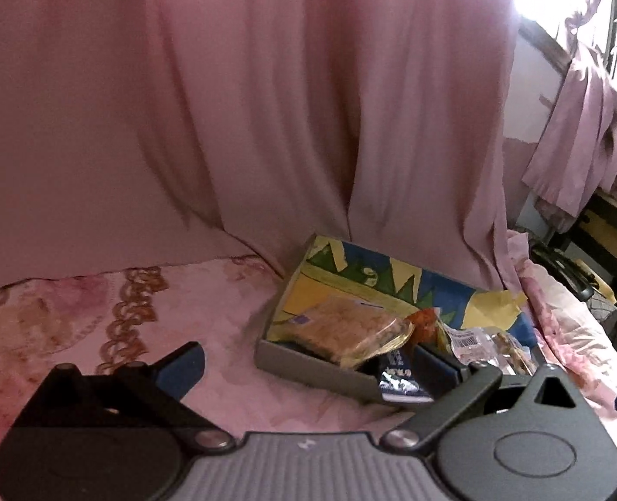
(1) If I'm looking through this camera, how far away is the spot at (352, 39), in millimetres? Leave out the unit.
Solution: 374
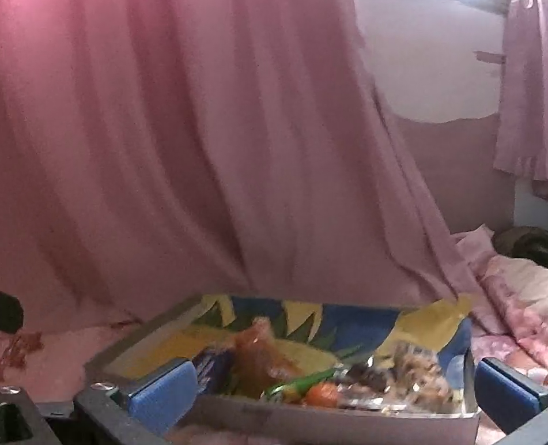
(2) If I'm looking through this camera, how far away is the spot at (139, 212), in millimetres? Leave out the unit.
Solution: 596
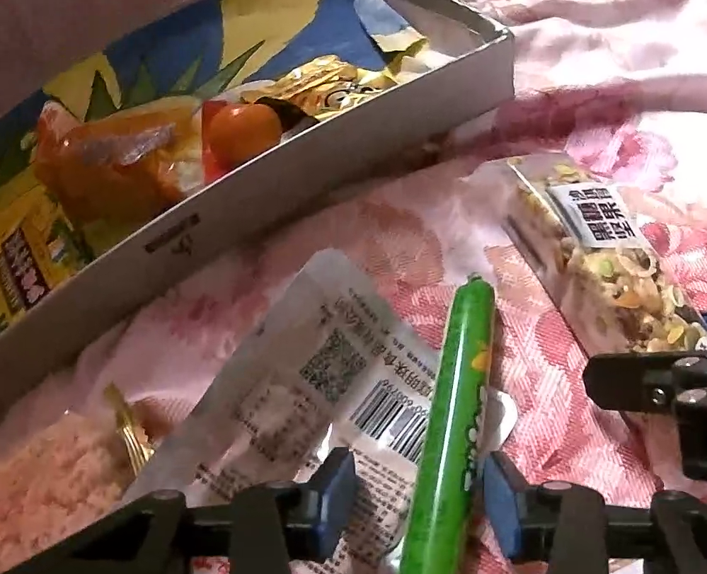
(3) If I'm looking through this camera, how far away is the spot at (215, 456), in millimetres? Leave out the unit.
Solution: 154
